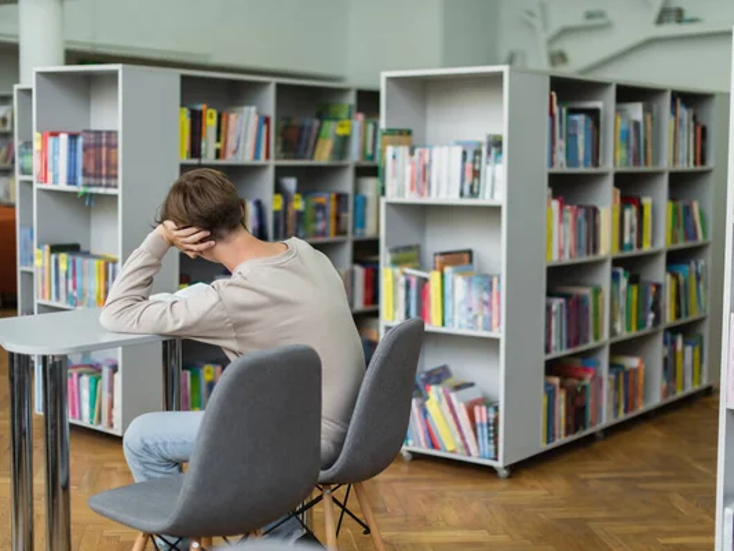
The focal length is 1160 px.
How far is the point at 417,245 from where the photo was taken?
18.4 feet

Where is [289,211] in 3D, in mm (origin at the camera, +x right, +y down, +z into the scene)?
(-435, -361, 6550)

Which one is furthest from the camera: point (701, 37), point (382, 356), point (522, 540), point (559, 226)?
point (701, 37)

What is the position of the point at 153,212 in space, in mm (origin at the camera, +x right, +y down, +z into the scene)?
(-1033, -303, 5619)

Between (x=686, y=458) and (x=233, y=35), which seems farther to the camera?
(x=233, y=35)

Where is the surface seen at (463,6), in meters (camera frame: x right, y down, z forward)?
(0.88, -2.45, 10.56)

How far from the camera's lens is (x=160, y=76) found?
18.4ft

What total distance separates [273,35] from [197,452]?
851 cm

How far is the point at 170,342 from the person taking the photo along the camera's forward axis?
381cm

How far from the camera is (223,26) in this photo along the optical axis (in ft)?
33.9

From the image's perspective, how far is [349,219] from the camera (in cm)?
697

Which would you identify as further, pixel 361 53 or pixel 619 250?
pixel 361 53

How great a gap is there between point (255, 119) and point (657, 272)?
94.2 inches

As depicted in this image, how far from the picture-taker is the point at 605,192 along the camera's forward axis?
19.2 ft

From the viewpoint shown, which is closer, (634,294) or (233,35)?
(634,294)

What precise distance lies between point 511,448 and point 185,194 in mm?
2518

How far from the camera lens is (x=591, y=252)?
18.9ft

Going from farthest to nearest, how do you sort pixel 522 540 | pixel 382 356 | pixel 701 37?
1. pixel 701 37
2. pixel 522 540
3. pixel 382 356

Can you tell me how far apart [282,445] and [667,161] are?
4.36m

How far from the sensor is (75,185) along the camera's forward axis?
585 centimetres

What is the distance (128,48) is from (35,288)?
4019 millimetres

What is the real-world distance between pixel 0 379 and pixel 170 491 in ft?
15.1

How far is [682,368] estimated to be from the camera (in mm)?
6785
